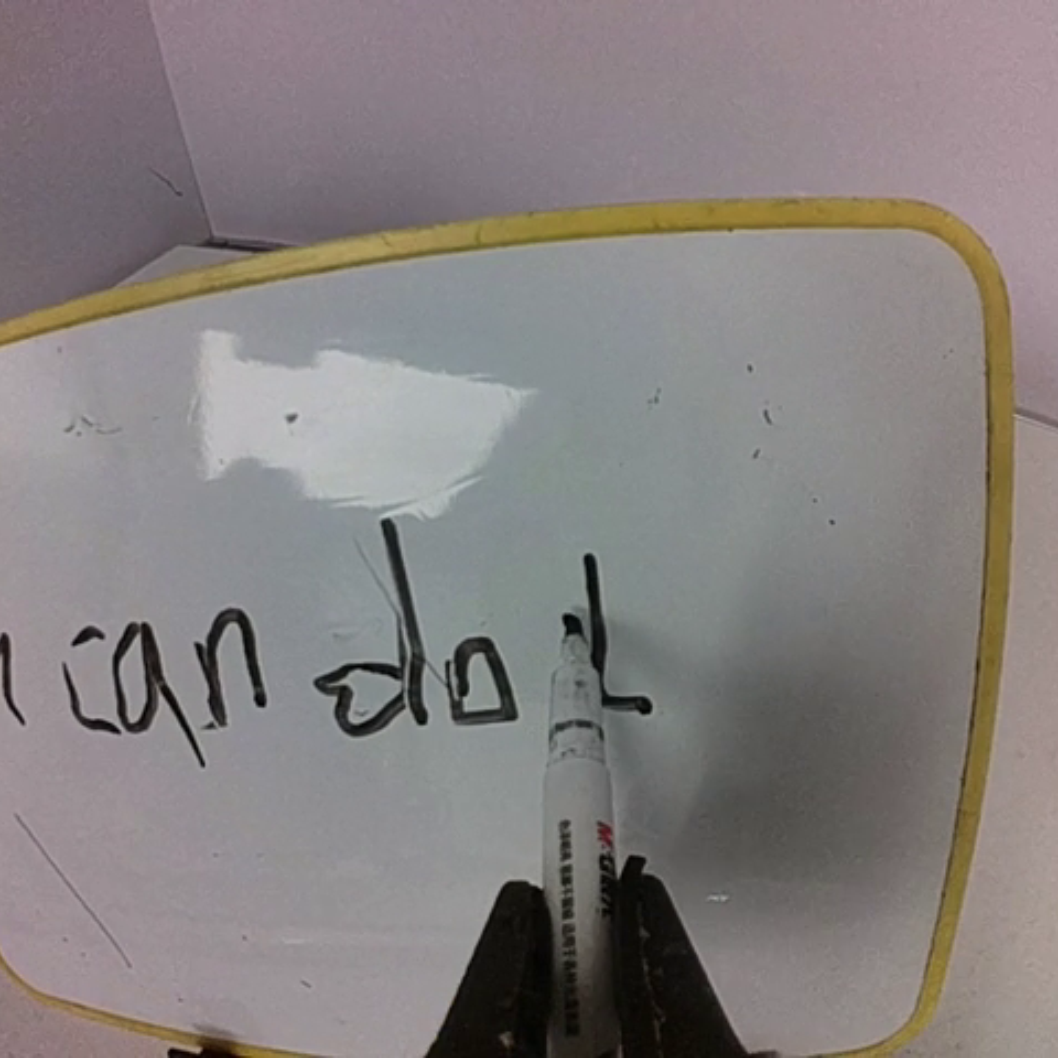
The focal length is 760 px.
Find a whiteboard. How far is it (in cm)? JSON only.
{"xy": [223, 516], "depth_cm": 13.6}
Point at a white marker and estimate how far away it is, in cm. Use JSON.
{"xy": [580, 860], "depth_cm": 8.9}
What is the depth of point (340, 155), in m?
0.583
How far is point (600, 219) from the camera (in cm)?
12.0
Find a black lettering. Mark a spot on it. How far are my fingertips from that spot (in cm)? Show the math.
Where the fingertips would meet: at (591, 912), depth ≈ 9.4 cm
Black lettering: at (472, 649), depth ≈ 13.8 cm
Forward = object depth - fingertip depth = 13.8 - 9.4 = 4.4 cm
Right of the fingertips ≈ -2.1 cm
Down from the fingertips ≈ -3.0 cm
Distance = √(forward² + right² + down²) = √(4.4² + (-2.1)² + (-3.0)²) = 5.7 cm
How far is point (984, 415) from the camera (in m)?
0.122
